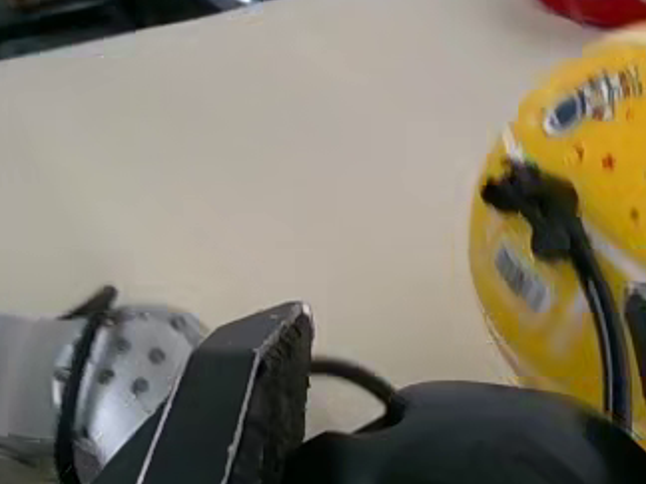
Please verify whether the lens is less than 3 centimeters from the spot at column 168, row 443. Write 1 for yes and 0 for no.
0
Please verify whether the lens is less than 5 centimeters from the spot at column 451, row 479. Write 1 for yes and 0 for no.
0
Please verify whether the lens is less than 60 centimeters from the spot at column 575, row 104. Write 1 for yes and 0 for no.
1
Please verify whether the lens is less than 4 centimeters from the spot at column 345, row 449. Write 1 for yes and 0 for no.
0
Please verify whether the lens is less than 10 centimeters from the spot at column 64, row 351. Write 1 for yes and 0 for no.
0
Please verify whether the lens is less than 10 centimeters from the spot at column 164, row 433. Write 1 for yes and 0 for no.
1
